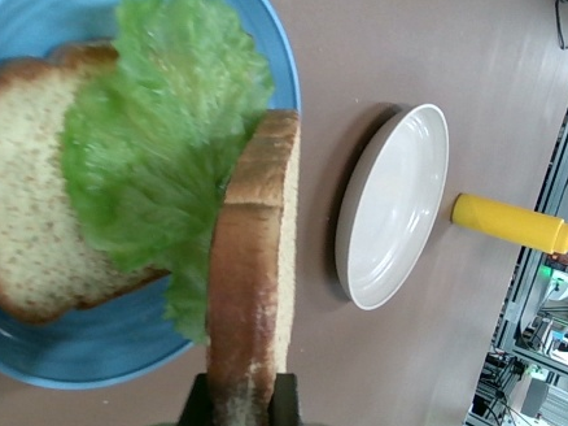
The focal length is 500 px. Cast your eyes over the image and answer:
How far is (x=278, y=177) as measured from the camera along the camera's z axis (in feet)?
0.456

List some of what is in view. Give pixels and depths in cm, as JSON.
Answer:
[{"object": "held slice", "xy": [253, 283], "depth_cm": 12.2}, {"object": "leaf", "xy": [162, 155], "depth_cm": 19.1}, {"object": "bottom bread slice", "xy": [13, 220], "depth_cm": 17.8}]

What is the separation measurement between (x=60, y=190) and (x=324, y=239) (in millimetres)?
268

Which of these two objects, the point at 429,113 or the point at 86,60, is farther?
the point at 429,113

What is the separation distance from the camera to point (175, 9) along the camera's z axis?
18.3 centimetres

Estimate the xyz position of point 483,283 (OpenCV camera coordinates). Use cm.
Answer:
(43.5, 15.5, 110.3)

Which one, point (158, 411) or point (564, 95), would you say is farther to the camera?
point (564, 95)

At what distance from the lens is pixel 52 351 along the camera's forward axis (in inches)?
8.46

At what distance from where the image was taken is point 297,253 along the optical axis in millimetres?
397

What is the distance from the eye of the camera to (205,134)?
0.192 m

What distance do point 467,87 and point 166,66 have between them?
51.3cm

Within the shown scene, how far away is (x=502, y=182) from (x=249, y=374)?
91.8cm

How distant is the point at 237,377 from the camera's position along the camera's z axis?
0.130 meters

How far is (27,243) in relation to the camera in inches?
7.29

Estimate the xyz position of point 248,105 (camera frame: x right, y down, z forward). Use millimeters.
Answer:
(-14, -43, 202)

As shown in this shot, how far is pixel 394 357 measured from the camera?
2.332 feet

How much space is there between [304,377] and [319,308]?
74 mm

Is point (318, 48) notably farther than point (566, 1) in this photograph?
No
